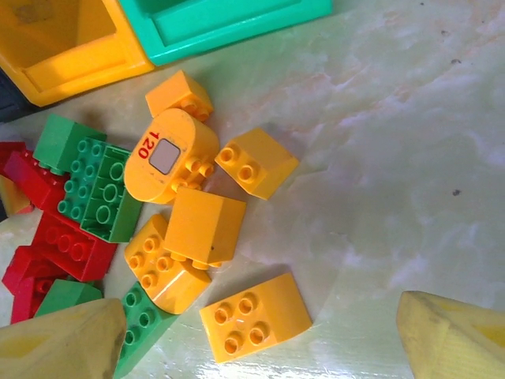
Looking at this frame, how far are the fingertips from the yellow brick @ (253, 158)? I estimate 9.4 centimeters.
